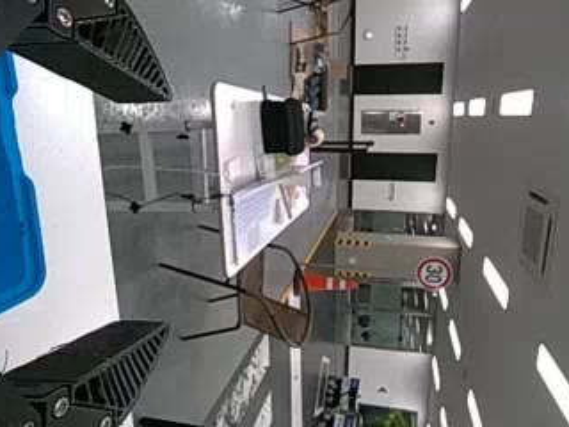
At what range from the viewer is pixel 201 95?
2.500m

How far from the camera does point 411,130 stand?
9.102 meters

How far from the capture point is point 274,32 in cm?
387.1

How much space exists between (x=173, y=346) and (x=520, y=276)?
3938mm

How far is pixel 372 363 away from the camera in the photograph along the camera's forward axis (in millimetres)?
9715

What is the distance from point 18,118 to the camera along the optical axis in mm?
467

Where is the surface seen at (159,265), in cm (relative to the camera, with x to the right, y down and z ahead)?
(-65.3, 27.6, 207.3)

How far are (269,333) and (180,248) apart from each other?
0.718 metres

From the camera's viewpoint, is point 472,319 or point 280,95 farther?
point 472,319

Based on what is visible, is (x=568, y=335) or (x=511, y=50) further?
(x=511, y=50)

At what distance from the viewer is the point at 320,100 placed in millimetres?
5621

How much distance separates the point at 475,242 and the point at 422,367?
15.029 ft

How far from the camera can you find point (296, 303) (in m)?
5.216

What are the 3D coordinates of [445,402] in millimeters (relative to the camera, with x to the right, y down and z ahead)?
(3470, 4088, 8019)

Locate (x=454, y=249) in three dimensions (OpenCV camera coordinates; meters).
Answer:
(3.526, 0.758, 7.736)

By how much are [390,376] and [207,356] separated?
8.118 m

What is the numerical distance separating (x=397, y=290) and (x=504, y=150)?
6.424m

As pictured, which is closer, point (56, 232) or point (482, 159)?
point (56, 232)

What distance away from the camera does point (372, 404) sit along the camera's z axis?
910.4 cm

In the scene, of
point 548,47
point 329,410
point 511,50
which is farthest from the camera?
point 329,410

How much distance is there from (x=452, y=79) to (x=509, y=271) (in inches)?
208.51

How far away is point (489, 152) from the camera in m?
5.855

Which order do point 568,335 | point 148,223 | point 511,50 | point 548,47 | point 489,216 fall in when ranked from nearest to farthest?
point 148,223
point 568,335
point 548,47
point 511,50
point 489,216
